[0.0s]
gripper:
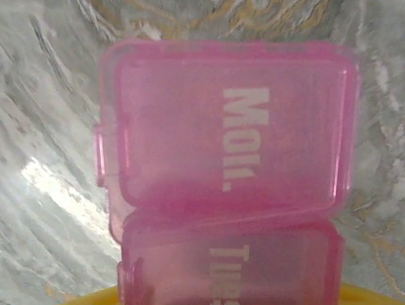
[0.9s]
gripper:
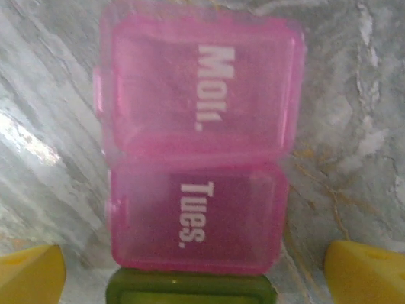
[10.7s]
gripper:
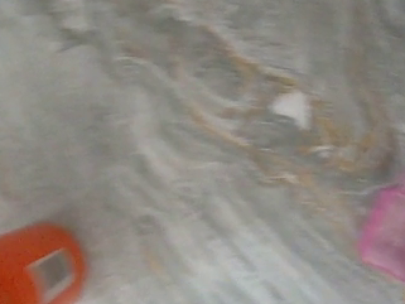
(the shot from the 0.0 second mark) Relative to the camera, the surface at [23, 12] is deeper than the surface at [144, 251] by five centimetres.
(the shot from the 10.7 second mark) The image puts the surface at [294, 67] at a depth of twenty-seven centimetres.
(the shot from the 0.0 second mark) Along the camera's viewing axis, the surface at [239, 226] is seven centimetres out.
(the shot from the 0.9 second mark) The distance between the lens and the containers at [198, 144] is seven centimetres.
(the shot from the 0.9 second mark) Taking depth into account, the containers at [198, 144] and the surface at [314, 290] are seven centimetres apart.
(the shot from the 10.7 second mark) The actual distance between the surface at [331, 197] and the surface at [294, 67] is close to seven centimetres.
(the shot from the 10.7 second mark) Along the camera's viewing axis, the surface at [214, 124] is twenty-seven centimetres out.
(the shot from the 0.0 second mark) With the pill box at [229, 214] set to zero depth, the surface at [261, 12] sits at four centimetres.
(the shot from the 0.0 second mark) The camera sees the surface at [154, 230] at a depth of seven centimetres.
